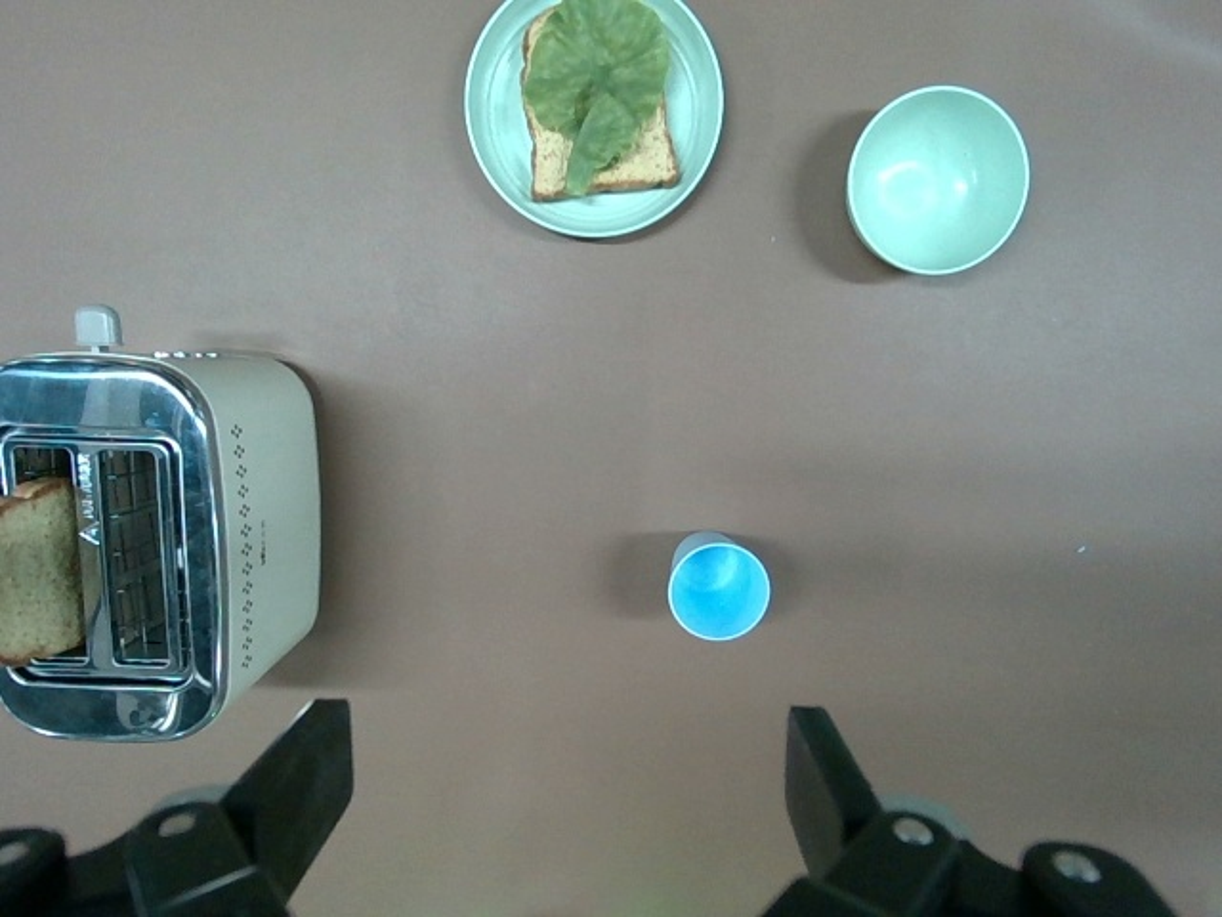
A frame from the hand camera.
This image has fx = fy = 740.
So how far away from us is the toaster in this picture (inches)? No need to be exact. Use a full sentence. From the lens, the toaster is about 18 inches away.
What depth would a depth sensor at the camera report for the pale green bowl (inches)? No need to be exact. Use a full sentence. The pale green bowl sits 23 inches from the camera.
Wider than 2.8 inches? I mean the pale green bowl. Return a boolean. True
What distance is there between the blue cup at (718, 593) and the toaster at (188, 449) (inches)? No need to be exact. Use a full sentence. The segment joining the blue cup at (718, 593) and the toaster at (188, 449) has a length of 16 inches.
